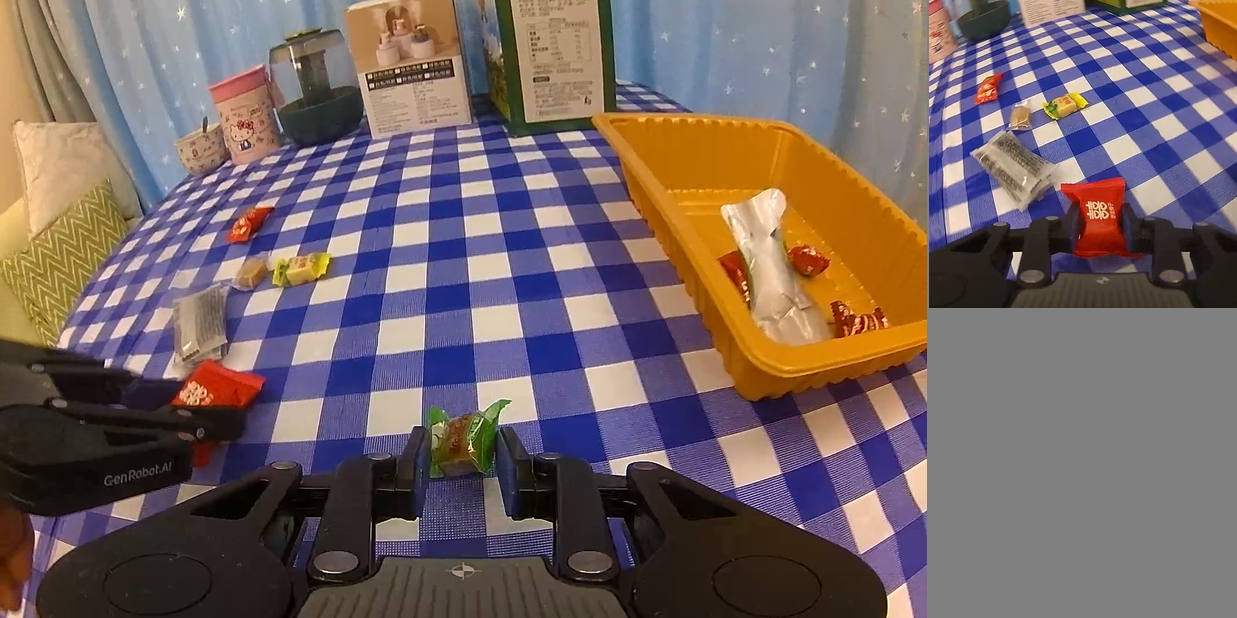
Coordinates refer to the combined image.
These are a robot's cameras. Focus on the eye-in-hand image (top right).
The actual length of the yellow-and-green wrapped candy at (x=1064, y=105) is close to 45 millimeters.
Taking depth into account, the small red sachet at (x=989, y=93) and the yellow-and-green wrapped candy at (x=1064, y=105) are 107 millimeters apart.
